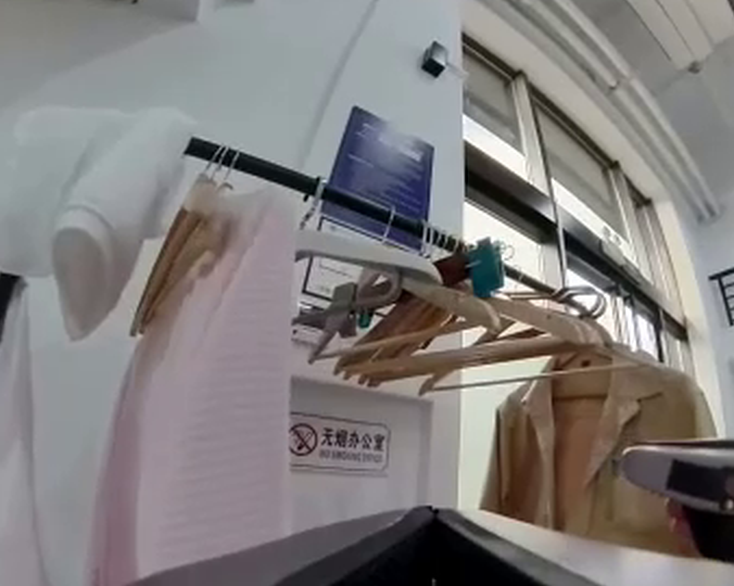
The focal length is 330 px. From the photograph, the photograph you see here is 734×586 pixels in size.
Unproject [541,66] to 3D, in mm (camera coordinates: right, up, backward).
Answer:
(1615, 2359, -2740)

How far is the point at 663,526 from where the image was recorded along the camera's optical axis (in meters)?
0.31

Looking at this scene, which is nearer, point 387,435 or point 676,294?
point 387,435

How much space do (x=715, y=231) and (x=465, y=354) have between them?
18.487ft

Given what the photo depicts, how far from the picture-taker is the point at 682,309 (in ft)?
8.63

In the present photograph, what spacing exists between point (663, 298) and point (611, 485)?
299.5 cm

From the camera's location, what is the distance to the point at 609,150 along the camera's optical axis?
10.431 feet

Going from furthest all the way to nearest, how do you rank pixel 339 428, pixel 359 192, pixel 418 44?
1. pixel 418 44
2. pixel 359 192
3. pixel 339 428

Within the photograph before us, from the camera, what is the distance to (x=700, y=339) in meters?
2.35

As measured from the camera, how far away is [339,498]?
1.969 ft

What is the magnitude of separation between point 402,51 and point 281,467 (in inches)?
65.36

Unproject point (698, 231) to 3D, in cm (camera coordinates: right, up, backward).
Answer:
(478.3, 116.2, -341.0)

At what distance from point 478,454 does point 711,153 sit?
5592 millimetres

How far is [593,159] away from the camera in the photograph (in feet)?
10.39

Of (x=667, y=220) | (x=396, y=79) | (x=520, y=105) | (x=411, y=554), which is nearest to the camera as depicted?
(x=411, y=554)

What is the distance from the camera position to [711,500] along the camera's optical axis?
89 millimetres

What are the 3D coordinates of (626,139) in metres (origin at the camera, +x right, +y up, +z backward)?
(2.856, 1.913, -2.965)

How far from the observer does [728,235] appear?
2.98 meters

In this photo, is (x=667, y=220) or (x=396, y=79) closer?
(x=396, y=79)

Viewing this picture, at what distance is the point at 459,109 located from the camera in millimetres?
1309

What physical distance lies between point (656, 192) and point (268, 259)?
507.1 centimetres

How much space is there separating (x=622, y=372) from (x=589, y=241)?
5.919ft

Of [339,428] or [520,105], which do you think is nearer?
[339,428]
